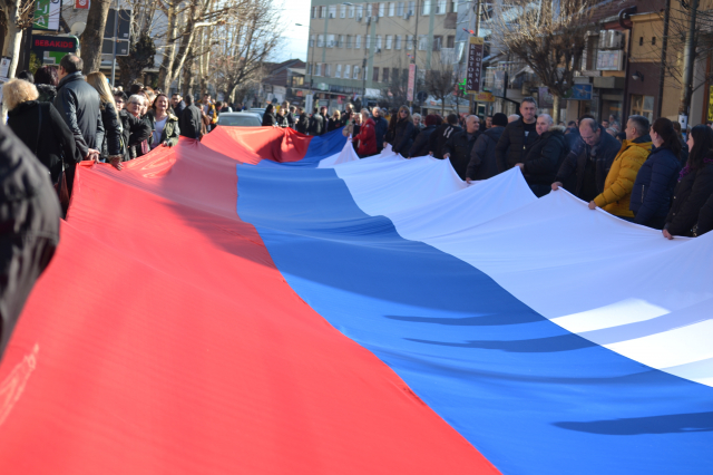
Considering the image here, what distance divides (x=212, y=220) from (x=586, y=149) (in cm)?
407

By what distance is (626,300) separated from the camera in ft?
19.1

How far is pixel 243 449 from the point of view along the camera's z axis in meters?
2.86

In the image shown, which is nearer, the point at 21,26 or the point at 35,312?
the point at 35,312

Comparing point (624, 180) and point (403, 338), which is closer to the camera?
point (403, 338)

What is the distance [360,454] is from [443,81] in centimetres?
5595

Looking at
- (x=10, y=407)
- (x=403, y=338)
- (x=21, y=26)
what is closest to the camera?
(x=10, y=407)

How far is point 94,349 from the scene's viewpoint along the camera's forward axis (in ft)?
9.45

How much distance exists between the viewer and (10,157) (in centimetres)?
141

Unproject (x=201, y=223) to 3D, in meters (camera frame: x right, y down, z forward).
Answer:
(-1.40, -0.13, 7.51)

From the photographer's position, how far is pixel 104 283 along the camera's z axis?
3.54 metres

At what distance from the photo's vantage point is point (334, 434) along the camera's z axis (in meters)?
3.37

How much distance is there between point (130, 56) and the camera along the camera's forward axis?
86.0 feet

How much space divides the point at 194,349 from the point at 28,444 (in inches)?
50.0

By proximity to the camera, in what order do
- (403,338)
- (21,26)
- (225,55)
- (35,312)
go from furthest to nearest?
1. (225,55)
2. (21,26)
3. (403,338)
4. (35,312)

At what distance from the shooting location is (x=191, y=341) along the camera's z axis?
11.5 feet

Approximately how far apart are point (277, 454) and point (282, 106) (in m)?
23.5

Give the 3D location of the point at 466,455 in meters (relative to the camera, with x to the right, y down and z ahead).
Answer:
(0.49, 0.97, 3.71)

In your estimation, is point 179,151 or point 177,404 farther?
point 179,151

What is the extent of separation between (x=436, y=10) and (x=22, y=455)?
245 feet

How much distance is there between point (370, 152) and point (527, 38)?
1229 centimetres

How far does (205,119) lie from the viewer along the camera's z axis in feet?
59.5

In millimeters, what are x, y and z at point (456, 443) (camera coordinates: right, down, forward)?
(456, 941, 3803)
